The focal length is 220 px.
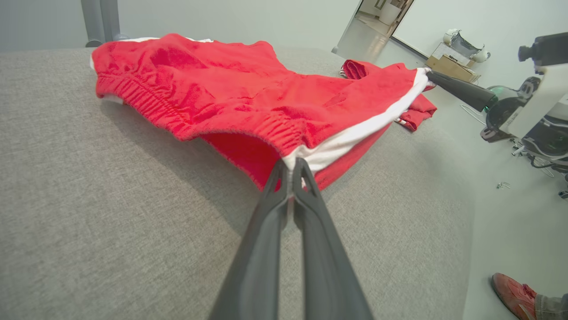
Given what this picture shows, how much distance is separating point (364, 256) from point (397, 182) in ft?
0.400

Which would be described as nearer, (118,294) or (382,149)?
(118,294)

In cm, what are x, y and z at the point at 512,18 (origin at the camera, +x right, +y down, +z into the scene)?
(284.3, -167.3, 248.9)

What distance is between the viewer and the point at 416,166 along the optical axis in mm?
306

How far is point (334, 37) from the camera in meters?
1.055

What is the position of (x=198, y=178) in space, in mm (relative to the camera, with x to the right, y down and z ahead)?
(-64, 20, 161)

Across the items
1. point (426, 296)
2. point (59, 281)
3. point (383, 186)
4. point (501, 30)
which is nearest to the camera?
point (59, 281)

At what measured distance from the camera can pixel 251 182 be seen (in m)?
0.176

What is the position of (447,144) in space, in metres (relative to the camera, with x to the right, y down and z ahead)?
(0.323, -0.016, 0.419)

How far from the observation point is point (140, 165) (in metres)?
0.152

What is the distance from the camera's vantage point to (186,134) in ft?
0.486

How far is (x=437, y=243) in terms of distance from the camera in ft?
0.748

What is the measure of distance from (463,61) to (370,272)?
401.0 centimetres

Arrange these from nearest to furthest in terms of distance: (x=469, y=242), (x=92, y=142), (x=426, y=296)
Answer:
(x=92, y=142) → (x=426, y=296) → (x=469, y=242)

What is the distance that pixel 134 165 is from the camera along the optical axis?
0.493ft

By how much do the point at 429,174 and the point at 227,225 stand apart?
29.8 centimetres

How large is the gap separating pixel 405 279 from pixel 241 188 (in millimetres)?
158

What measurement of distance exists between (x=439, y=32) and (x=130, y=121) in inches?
165.84

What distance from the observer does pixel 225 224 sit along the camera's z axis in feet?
0.479

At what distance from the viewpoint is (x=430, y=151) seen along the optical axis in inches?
14.13

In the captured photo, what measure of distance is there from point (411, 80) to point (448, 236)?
0.196 meters

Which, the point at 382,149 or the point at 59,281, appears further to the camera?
the point at 382,149

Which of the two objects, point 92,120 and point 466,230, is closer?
point 92,120
